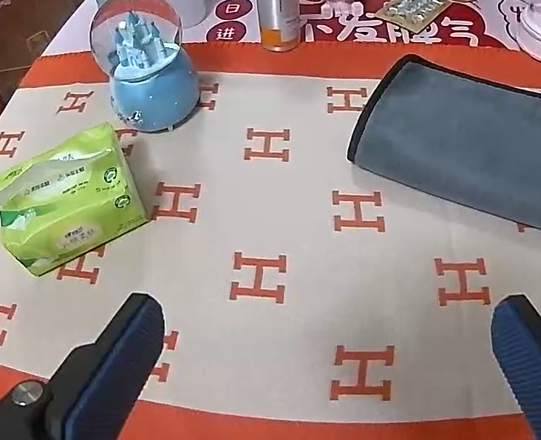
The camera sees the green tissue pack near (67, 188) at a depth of 38 cm.
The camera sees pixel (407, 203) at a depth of 41 cm.
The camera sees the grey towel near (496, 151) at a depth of 42 cm.
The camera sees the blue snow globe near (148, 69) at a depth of 44 cm.
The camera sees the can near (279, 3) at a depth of 50 cm.
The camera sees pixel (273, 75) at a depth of 53 cm.
